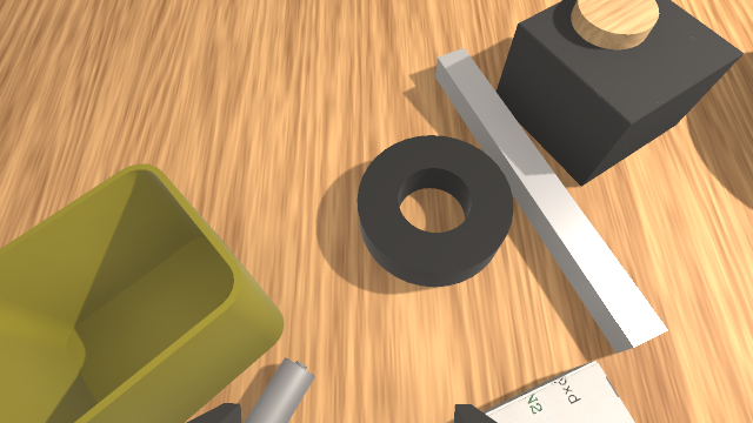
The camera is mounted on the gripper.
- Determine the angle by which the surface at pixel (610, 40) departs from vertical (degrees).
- Roughly 0 degrees
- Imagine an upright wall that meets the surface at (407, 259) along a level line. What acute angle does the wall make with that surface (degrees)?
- Roughly 89 degrees
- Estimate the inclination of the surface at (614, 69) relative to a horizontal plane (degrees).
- Roughly 0 degrees
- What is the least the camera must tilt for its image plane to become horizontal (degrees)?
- Roughly 26 degrees
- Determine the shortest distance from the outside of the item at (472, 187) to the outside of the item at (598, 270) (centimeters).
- Roughly 0.7 cm
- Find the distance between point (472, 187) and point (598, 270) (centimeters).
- Roughly 6.2 cm
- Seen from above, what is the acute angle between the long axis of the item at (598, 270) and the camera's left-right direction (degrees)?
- Roughly 66 degrees
